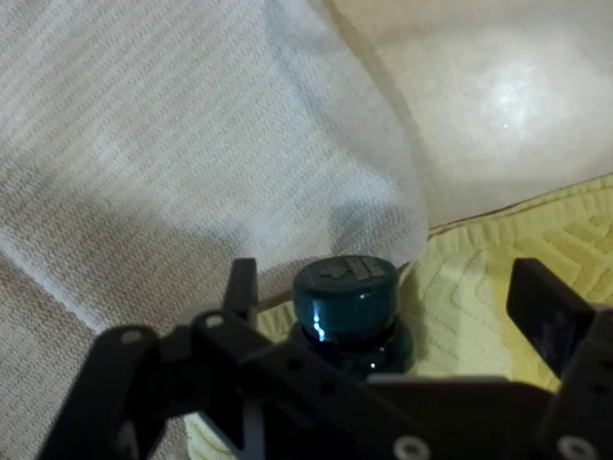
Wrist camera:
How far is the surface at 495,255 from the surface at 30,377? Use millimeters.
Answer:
228 mm.
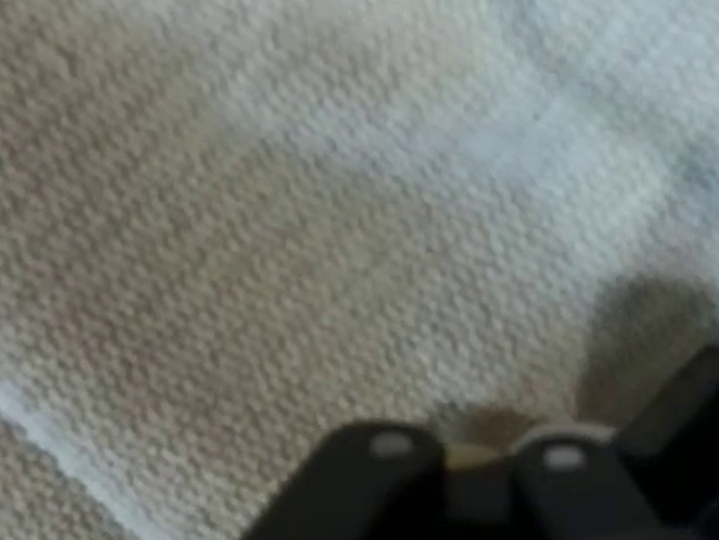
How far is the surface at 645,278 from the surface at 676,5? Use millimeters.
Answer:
45 mm.
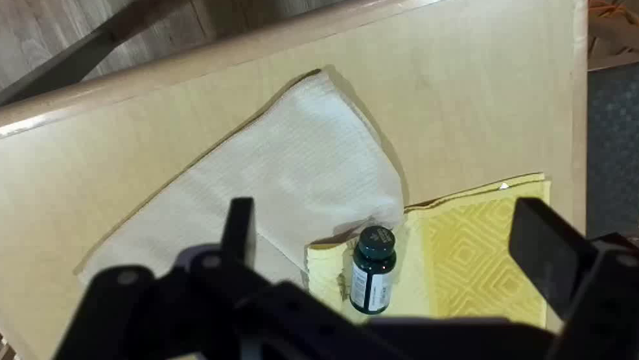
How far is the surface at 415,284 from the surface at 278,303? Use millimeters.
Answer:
587 mm.
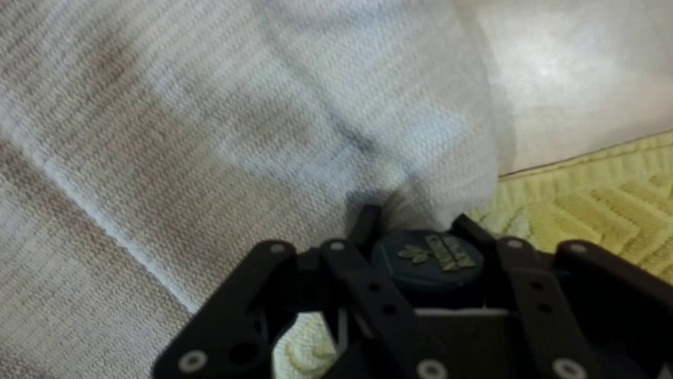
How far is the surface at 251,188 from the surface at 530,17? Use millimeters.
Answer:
142 mm.
